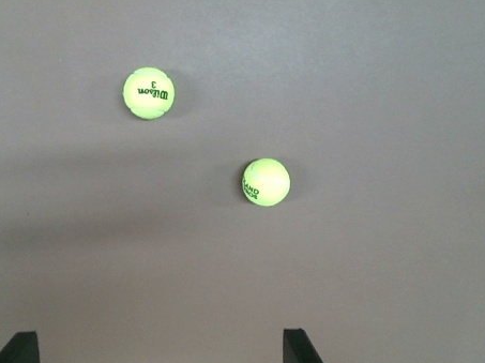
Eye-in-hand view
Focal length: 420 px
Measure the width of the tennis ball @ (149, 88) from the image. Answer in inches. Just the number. 2.6
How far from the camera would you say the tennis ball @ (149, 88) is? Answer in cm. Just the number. 53.6
